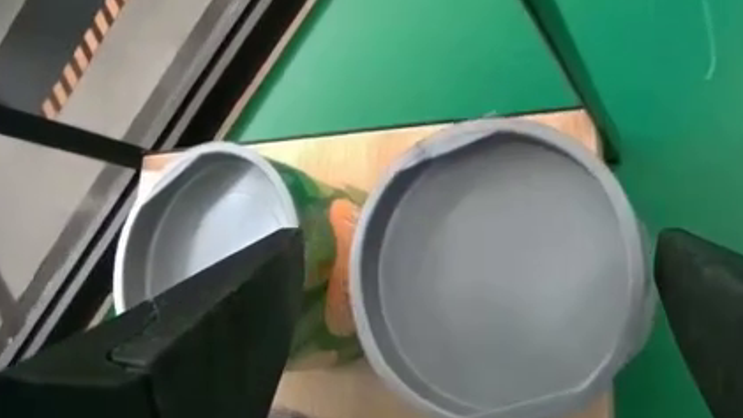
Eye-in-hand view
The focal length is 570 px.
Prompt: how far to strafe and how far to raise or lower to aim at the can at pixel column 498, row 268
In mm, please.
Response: right 3 mm; down 5 mm

